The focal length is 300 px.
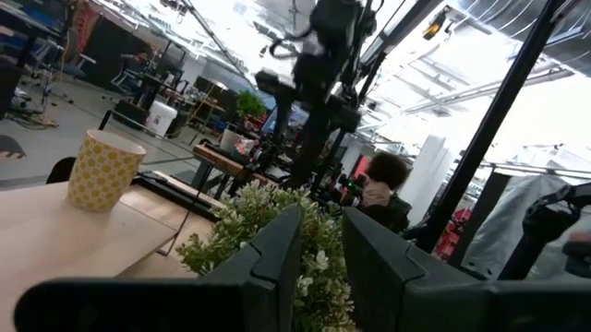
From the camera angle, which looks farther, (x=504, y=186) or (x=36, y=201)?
(x=504, y=186)

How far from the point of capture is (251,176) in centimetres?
170.3

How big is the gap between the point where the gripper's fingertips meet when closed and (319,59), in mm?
370

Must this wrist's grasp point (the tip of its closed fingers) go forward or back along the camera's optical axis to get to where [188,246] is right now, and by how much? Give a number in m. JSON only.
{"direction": "forward", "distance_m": 0.150}

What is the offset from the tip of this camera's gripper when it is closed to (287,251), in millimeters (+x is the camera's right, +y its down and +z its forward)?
(-12, 0, -39)

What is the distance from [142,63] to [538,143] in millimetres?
5882

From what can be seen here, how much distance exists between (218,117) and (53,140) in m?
2.53

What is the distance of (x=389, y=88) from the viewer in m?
4.66

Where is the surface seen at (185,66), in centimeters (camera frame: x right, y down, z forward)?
(-193.9, -175.7, 513.1)

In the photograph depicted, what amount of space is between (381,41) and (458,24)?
3.399 ft

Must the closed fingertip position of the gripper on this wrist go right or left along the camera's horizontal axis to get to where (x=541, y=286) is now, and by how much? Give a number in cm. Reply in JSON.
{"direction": "right", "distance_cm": 1.9}

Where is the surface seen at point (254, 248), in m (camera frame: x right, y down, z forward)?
(-0.010, 0.019, 0.072)

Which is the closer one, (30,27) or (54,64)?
(30,27)

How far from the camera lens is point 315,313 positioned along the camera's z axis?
0.26m

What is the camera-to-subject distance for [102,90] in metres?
4.83

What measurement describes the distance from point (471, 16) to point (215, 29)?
13.668 ft

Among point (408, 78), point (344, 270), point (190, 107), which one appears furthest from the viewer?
point (190, 107)

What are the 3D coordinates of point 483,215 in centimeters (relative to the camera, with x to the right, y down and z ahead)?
(145.0, 36.5, 231.5)

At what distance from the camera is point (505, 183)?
2292 mm

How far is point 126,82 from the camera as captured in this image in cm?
489.4

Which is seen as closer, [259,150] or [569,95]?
[259,150]

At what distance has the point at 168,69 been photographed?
199.77 inches

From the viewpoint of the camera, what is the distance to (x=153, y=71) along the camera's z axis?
16.517ft

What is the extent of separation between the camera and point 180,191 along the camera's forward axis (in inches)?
31.68

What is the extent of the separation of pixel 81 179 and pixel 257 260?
475 millimetres

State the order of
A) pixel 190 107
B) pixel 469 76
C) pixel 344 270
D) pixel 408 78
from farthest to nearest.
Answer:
1. pixel 190 107
2. pixel 408 78
3. pixel 469 76
4. pixel 344 270

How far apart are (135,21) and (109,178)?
5.61 m
